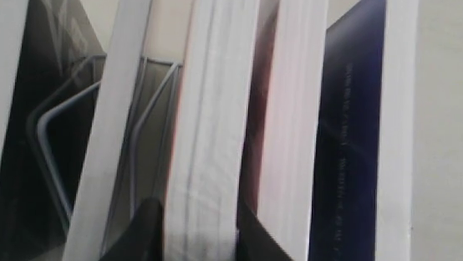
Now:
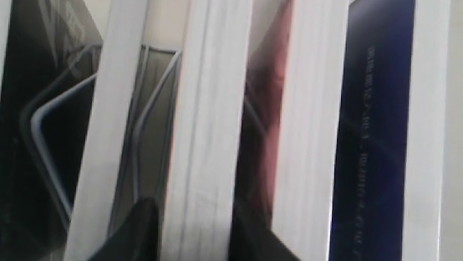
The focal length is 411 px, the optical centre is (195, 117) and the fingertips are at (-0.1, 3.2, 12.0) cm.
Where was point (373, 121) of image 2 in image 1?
[350, 129]
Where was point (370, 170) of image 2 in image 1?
[348, 173]
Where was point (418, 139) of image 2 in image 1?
[388, 145]
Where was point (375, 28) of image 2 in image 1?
[353, 46]
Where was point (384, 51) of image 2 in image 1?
[360, 67]
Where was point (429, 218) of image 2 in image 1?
[399, 217]
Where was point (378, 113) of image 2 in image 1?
[355, 122]
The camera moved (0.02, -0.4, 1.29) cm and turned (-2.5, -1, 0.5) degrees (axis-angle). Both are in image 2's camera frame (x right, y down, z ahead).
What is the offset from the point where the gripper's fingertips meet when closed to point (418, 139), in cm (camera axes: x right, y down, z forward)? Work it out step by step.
Same point in image 1: (388, 145)
Lens distortion: small
Corrected for the turn = (388, 145) rotated by (2.5, 1, -0.5) degrees = (397, 125)
Parallax in x = 397 − 418 = -21 px
Pixels from centre = 397 − 195 = 202 px
Depth = (focal length × move right − pixels from centre × move ahead) ÷ parallax = (411 × 0.02 − 202 × 1.29) ÷ (-21) = (8.22 − 260.58) ÷ (-21) = -252.36 ÷ (-21) = 12.0 cm
Right of the camera = (x − centre x) × depth ÷ focal length = (418 − 195) × 12.0 ÷ 411 = 6.5 cm
Down from the camera = (y − centre y) × depth ÷ focal length = (139 − 117) × 12.0 ÷ 411 = 0.6 cm
Offset = (right, down, depth) − fingertips = (6.5, 0.6, 12.0) − (-0.1, 3.2, 12.0) = (6.6, -2.6, 0.0) cm
Between the fingers? no
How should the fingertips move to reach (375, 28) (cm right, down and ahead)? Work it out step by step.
Same point in image 1: (353, 46)
Lens distortion: small
Corrected for the turn = (353, 46) rotated by (2.5, 1, -0.5) degrees = (362, 25)
Parallax in x = 362 − 375 = -13 px
Pixels from centre = 362 − 195 = 167 px
Depth = (focal length × move right − pixels from centre × move ahead) ÷ parallax = (411 × 0.02 − 167 × 1.29) ÷ (-13) = (8.22 − 215.43) ÷ (-13) = -207.21 ÷ (-13) = 15.9 cm
Right of the camera = (x − centre x) × depth ÷ focal length = (375 − 195) × 15.9 ÷ 411 = 7.0 cm
Down from the camera = (y − centre y) × depth ÷ focal length = (28 − 117) × 15.9 ÷ 411 = -3.4 cm
Offset = (right, down, depth) − fingertips = (7.0, -3.4, 15.9) − (-0.1, 3.2, 12.0) = (7.1, -6.6, 3.9) cm
Between the fingers? no
